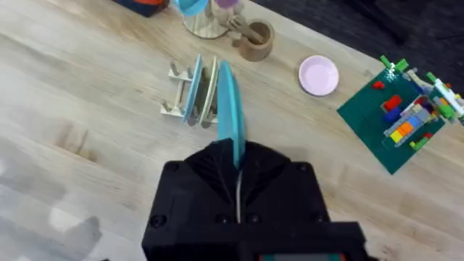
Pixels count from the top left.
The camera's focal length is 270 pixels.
<question>Does the width of the pink plate exceed 3.6 cm?</question>
<answer>Yep</answer>
<question>How far from the camera would you say the dish rack is (cm)? Use a full sentence.</question>
<answer>As far as I can tell, the dish rack is 47.1 cm from the camera.</answer>
<question>What's the distance between the pink plate @ (319, 75) and the tan cup @ (255, 42) (cm)? Use a full sentence.</question>
<answer>The straight-line distance between the pink plate and the tan cup is 14.1 cm.</answer>
